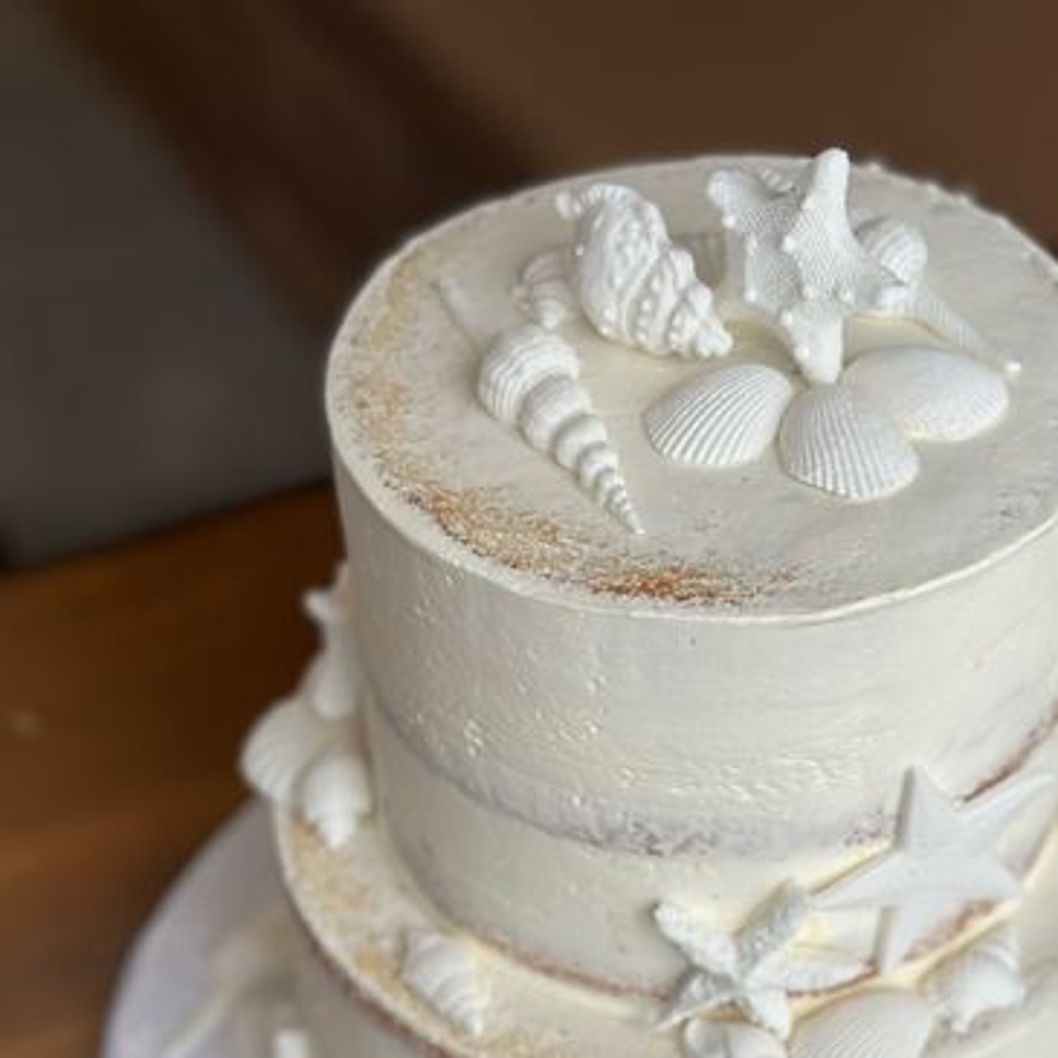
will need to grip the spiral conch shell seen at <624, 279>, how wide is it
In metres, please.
~0.026 metres.
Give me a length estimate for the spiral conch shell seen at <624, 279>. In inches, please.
~1.8 inches.
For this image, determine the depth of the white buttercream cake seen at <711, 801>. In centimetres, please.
~76.7 centimetres.
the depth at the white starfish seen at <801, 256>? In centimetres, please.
~76.3 centimetres.
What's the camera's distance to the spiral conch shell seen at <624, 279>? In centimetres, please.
~76.7 centimetres.
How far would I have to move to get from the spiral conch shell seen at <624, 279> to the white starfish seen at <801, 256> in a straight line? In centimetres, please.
~3.6 centimetres.
